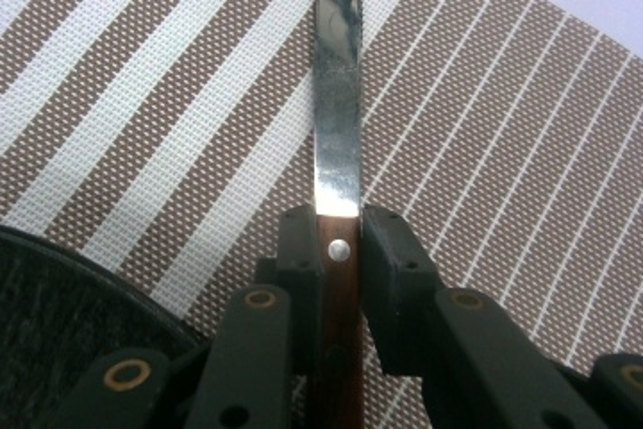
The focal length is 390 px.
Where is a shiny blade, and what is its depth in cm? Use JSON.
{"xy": [331, 147], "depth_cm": 10.0}
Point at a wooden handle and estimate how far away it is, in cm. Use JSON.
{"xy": [334, 390], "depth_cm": 8.6}
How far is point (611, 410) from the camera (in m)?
0.053
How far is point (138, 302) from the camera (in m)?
0.075
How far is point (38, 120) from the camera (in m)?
0.111
